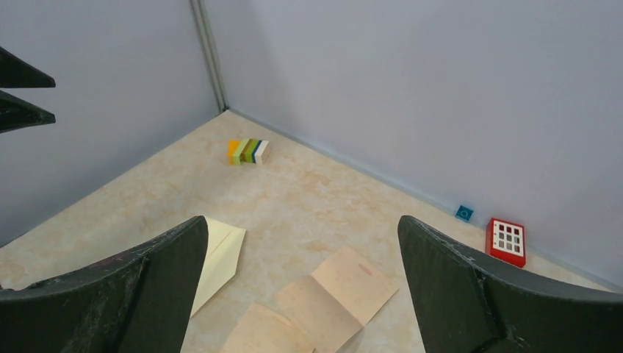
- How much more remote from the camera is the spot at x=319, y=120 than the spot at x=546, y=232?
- ~8.8 inches
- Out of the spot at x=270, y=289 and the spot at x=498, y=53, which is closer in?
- the spot at x=498, y=53
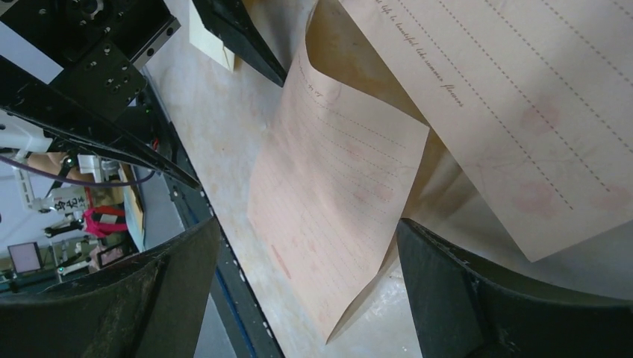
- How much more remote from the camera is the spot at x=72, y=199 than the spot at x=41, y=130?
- ~20.1 inches
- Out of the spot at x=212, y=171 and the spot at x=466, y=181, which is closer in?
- the spot at x=466, y=181
